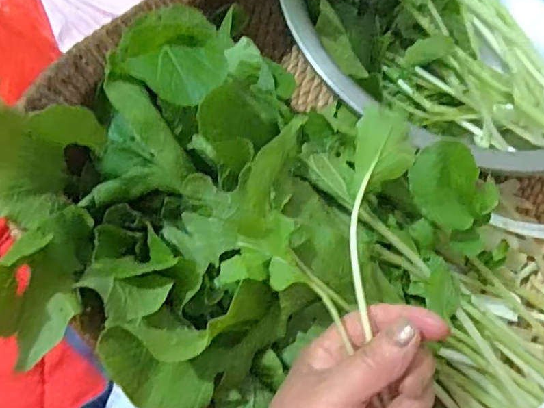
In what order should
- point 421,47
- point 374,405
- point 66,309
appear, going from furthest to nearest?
point 421,47, point 374,405, point 66,309

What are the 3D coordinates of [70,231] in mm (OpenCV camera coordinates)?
(-103, 14, 275)

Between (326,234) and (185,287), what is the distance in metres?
0.08

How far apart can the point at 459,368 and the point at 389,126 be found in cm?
17.2

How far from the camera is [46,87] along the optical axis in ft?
0.99

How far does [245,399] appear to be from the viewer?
291 millimetres

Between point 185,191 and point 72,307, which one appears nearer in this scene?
point 72,307

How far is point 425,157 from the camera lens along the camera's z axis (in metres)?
0.32

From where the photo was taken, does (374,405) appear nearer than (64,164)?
Yes

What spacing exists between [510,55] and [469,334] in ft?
0.70

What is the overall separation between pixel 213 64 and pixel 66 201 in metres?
0.11

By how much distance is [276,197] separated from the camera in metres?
0.30

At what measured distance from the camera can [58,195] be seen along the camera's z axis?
0.959 feet

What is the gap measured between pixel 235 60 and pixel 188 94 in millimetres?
52

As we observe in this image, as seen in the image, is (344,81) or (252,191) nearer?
(252,191)

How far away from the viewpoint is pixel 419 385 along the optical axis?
0.850 ft

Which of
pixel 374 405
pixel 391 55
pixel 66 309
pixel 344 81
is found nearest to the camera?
pixel 66 309

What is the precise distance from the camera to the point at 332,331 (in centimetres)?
28.1

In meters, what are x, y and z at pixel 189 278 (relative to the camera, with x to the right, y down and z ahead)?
(-0.044, 0.040, 0.288)

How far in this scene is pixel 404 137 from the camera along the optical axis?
34.4cm

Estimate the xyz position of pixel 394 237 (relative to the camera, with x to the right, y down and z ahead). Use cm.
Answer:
(7.7, 2.0, 32.7)

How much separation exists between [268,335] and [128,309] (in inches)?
3.05

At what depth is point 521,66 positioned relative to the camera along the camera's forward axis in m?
0.40
